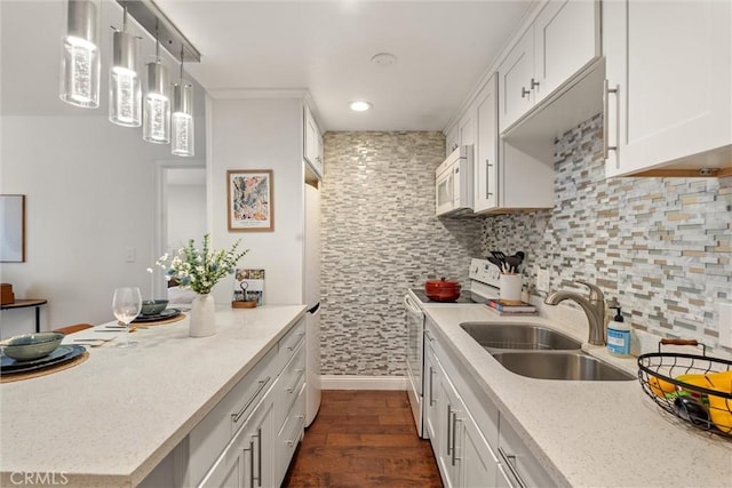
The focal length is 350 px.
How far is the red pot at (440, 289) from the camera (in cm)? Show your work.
Edges: (424, 289), (460, 289)
Real span ≈ 26.0 cm
Apparent span = 460 − 424 = 36 px
Distance = focal length × real span / apparent span = 350 × 26.0 / 36 = 252.8 cm
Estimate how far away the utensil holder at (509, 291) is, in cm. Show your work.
Edges: (511, 273), (511, 304)
Real span ≈ 18.7 cm
Apparent span = 304 − 273 = 31 px
Distance = focal length × real span / apparent span = 350 × 18.7 / 31 = 211.1 cm
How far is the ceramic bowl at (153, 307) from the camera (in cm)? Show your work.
Edges: (141, 308), (166, 306)
Real span ≈ 13.6 cm
Apparent span = √((166 − 141)² + (308 − 306)²) = 25 px
Distance = focal length × real span / apparent span = 350 × 13.6 / 25 = 190.4 cm
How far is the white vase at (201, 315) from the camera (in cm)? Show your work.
Edges: (201, 294), (202, 337)
Real span ≈ 19.2 cm
Apparent span = √((202 − 201)² + (337 − 294)²) = 43 px
Distance = focal length × real span / apparent span = 350 × 19.2 / 43 = 156.3 cm
